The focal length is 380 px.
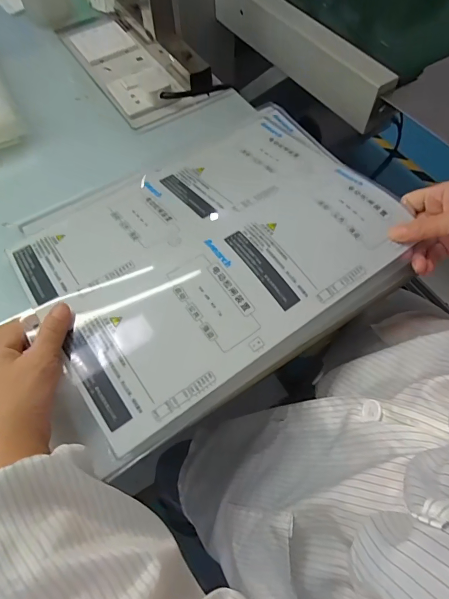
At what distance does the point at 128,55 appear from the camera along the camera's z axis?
64.9 cm

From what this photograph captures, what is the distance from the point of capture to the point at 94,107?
0.56 metres

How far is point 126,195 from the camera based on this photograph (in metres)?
0.45

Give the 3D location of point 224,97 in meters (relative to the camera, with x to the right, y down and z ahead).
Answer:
(0.000, -0.299, 0.565)

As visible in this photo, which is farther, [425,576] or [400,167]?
[400,167]

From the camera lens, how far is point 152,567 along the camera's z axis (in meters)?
0.24

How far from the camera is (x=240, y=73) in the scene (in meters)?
1.06

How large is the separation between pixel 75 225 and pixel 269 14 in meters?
0.50

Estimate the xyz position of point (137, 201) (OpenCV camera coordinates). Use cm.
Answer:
(-9.9, -11.3, 43.8)

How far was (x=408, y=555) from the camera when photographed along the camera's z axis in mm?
143

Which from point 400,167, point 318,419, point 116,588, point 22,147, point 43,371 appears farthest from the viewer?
point 400,167

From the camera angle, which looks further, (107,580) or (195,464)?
(195,464)

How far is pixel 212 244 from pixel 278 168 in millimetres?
144

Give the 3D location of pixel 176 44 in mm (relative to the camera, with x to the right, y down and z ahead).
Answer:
(-74, -393, 587)

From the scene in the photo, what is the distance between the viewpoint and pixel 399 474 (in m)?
0.25

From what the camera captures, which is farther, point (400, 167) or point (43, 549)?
point (400, 167)

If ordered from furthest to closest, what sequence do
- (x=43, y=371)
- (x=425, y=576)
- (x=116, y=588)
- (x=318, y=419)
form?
(x=318, y=419), (x=43, y=371), (x=116, y=588), (x=425, y=576)

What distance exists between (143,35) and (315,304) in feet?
1.93

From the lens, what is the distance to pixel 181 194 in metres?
0.44

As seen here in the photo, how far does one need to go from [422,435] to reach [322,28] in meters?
0.61

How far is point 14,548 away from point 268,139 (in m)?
0.48

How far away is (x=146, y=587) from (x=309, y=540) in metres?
0.14

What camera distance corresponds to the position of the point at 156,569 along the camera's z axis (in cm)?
24.0
